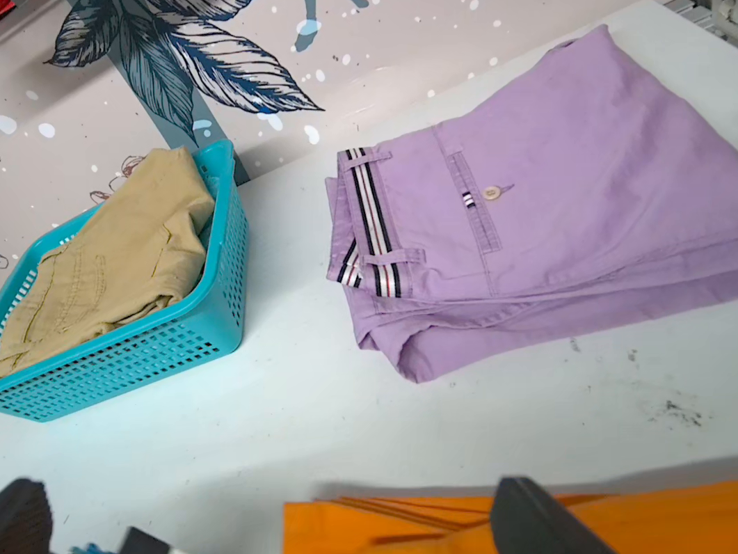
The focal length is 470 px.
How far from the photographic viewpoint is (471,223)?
1.365ft

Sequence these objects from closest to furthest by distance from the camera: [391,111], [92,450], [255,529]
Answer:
[255,529] → [92,450] → [391,111]

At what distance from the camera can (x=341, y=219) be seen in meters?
0.48

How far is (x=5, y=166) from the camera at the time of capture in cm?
60.9

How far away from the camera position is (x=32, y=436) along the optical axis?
0.47 metres

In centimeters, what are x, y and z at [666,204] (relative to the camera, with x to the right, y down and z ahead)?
(19.5, -4.9, 37.0)

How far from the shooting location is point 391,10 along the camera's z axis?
1.869 feet

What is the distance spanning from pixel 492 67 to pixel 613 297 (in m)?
0.37

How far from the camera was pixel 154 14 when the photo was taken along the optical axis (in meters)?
0.53

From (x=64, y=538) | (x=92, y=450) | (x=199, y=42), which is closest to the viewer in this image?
(x=64, y=538)

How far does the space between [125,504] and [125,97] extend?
486 mm

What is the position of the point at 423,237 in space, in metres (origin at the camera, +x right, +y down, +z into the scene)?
(0.042, -0.033, 0.416)

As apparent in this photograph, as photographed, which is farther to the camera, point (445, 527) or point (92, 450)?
point (92, 450)

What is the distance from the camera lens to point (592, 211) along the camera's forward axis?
0.39 m

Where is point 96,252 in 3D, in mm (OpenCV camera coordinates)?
(-332, -27, 515)

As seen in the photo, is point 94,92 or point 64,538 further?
point 94,92

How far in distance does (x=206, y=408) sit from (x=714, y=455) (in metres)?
0.35

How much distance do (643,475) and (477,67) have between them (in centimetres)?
47.0

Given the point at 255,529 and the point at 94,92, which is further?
the point at 94,92

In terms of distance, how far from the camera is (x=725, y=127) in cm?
43.8

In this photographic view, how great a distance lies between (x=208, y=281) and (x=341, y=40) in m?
0.37

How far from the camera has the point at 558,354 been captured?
0.36m

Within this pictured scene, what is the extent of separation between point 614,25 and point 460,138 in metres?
0.24
